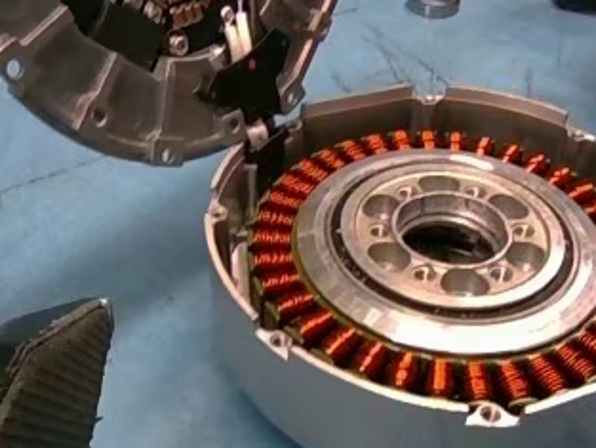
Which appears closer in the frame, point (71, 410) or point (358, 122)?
point (71, 410)

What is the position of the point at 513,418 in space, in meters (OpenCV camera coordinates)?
(0.032, 0.029, 0.109)

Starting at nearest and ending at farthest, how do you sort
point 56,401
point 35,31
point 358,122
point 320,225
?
point 56,401
point 35,31
point 320,225
point 358,122

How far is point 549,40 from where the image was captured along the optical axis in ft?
0.90

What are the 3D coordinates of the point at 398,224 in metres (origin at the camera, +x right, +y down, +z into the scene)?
(0.020, 0.000, 0.151)

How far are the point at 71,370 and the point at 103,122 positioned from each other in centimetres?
5.8

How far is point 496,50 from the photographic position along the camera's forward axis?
0.872 feet

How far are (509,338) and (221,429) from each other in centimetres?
5.6

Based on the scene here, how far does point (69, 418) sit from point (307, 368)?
0.04 m

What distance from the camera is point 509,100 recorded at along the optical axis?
176mm

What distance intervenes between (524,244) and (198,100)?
2.74 inches

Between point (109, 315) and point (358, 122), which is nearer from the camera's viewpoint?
point (109, 315)

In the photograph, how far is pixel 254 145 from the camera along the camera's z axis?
159mm

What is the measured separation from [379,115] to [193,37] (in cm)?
5.0

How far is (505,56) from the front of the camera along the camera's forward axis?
0.864ft

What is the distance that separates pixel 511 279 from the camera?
0.14 metres

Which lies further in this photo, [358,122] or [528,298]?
[358,122]

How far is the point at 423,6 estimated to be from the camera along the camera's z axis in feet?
0.96

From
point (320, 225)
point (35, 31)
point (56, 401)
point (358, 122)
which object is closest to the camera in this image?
point (56, 401)

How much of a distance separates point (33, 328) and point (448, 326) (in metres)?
0.07

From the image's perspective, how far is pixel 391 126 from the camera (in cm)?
18.0

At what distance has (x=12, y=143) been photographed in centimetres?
21.2

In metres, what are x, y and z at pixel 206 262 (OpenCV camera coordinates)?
(-0.022, 0.009, 0.177)
